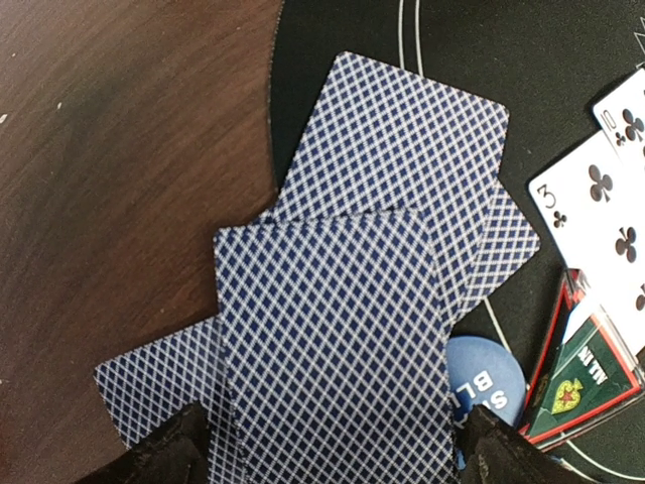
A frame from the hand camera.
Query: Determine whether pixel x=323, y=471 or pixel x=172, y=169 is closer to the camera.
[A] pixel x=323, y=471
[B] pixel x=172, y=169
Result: A
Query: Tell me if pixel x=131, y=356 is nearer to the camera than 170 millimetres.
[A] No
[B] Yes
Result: B
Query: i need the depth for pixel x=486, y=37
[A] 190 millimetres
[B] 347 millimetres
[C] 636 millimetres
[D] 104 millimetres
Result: D
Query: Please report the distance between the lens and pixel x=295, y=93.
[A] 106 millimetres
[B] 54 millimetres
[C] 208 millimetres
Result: A
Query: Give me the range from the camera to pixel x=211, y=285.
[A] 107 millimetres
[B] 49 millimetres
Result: A
